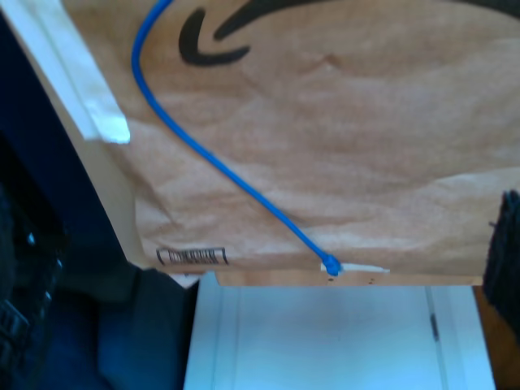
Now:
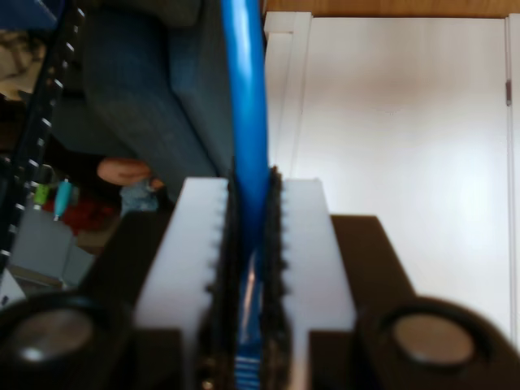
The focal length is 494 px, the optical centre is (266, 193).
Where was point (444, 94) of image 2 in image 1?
[377, 330]
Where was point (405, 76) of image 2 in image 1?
[338, 311]
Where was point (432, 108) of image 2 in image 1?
[368, 345]
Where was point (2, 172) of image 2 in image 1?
out of view
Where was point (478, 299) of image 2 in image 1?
out of view
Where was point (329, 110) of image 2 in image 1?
[267, 350]
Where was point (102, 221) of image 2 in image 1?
out of view
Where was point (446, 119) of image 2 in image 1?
[382, 356]
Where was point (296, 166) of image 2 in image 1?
out of view
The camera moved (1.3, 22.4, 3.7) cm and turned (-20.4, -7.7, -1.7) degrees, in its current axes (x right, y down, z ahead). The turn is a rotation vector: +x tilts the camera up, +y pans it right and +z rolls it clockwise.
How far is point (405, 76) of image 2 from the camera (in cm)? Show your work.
Same point in image 1: (338, 311)
Lens distortion: small
Without the rotation = (338, 311) rotated by (20.4, 7.7, 1.7) degrees = (405, 136)
Parallax in y = 136 - 76 = 60 px
Pixels from centre = 136 - 193 = -57 px
Depth = (focal length × move down - pixels from centre × move ahead) / parallax = (494 × 22.4 - (-57) × 3.7) / 60 = (11065.6 - (-210.9)) / 60 = 11276.5 / 60 = 187.9 cm
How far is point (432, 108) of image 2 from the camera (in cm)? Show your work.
Same point in image 1: (368, 345)
Lens distortion: small
Without the rotation = (368, 345) rotated by (20.4, 7.7, 1.7) degrees = (432, 170)
Parallax in y = 170 - 108 = 62 px
Pixels from centre = 170 - 193 = -23 px
Depth = (focal length × move down - pixels from centre × move ahead) / parallax = (494 × 22.4 - (-23) × 3.7) / 62 = (11065.6 - (-85.1)) / 62 = 11150.7 / 62 = 179.9 cm
